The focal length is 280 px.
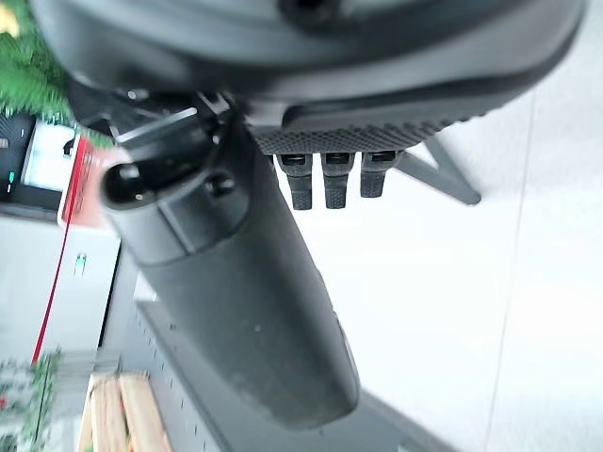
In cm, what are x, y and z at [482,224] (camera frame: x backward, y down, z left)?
(-55.7, -1.8, -35.5)

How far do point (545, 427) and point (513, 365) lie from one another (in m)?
0.094

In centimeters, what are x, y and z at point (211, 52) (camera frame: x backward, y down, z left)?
(-4.3, -2.7, 1.4)

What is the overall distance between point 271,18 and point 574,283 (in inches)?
23.73

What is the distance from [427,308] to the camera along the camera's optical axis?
0.621 m

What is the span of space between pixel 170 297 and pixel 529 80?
79 millimetres

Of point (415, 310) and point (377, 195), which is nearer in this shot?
point (377, 195)

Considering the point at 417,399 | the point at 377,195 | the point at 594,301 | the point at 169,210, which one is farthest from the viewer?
the point at 417,399

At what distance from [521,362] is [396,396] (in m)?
0.278

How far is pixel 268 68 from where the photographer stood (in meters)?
0.046

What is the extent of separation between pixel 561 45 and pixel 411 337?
0.682 metres

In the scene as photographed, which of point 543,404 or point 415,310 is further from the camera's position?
point 415,310

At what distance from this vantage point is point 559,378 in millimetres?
441

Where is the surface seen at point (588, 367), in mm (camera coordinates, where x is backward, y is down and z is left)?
(-417, 201, -430)

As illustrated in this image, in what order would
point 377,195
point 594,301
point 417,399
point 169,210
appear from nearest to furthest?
point 169,210 < point 377,195 < point 594,301 < point 417,399

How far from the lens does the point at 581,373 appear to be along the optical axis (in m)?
0.421

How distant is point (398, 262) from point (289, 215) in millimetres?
680

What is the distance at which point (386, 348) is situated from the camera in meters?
0.684

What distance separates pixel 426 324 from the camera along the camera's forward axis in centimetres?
61.8

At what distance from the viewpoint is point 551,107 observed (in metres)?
0.498

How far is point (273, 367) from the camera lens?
2.49 inches

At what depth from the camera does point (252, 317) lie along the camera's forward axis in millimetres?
57

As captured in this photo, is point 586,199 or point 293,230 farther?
point 586,199
